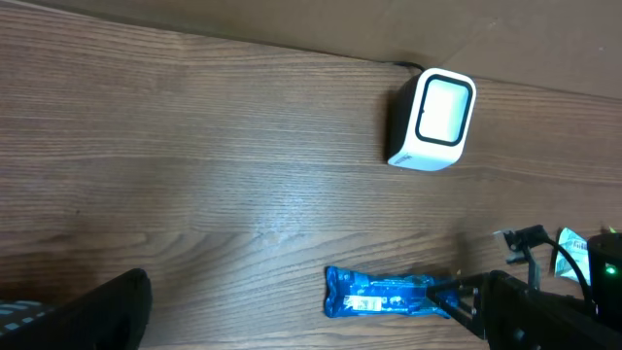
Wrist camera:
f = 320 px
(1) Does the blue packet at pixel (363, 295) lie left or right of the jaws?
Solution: Right
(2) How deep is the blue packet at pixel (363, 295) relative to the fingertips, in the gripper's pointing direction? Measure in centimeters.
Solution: Around 22.4 centimeters
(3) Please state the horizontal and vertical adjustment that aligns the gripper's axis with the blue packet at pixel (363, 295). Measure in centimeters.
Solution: Right 6.5 centimeters and down 24.1 centimeters
